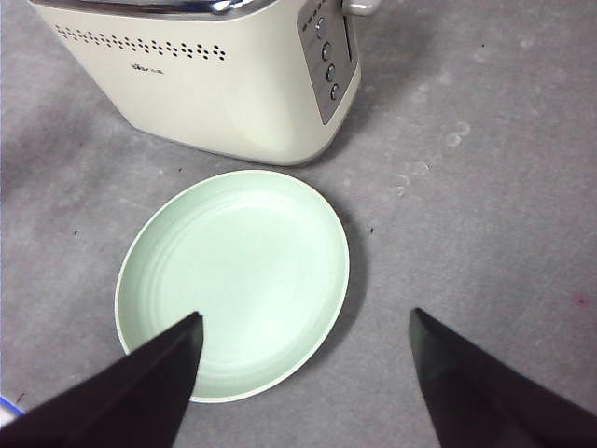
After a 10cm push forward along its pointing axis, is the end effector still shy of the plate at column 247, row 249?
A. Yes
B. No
A
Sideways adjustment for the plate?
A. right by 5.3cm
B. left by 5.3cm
B
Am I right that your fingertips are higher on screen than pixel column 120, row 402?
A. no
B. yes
B
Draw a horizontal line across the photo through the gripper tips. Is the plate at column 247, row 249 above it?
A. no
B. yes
B
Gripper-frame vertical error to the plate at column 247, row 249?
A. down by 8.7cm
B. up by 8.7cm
A
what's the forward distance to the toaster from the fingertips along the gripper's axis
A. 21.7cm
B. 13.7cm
A
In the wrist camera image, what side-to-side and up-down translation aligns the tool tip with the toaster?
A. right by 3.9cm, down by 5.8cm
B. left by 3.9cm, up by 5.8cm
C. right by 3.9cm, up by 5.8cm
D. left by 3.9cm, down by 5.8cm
B
